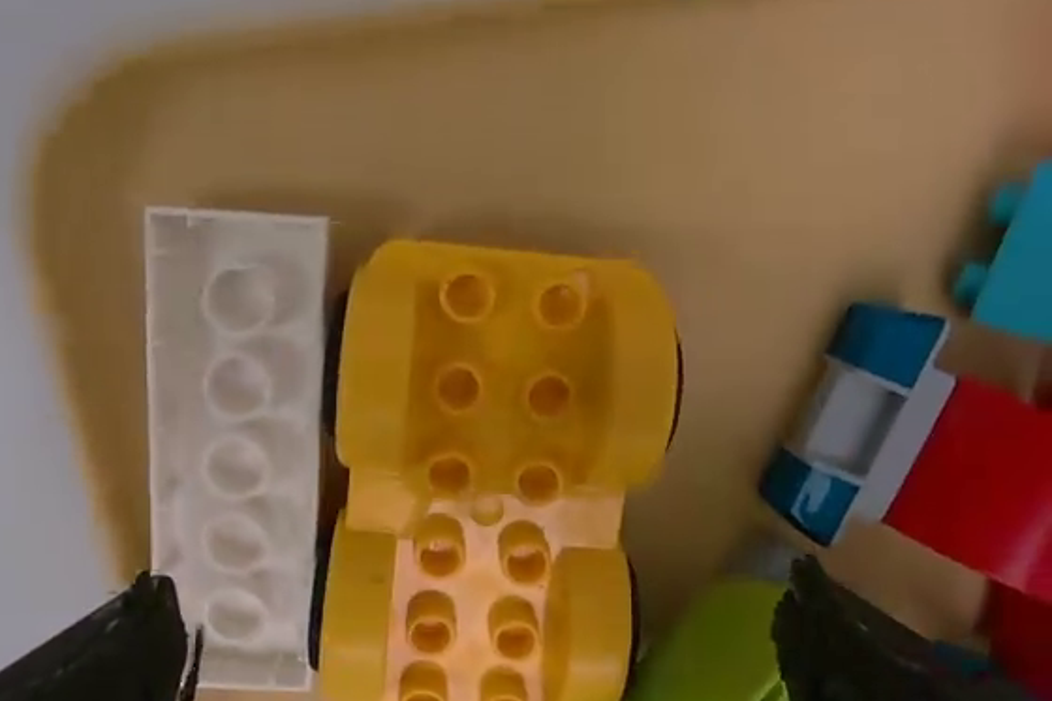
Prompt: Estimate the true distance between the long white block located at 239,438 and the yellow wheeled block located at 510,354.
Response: around 54 mm

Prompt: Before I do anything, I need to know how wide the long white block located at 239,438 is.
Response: around 33 mm

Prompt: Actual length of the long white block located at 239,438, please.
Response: around 95 mm

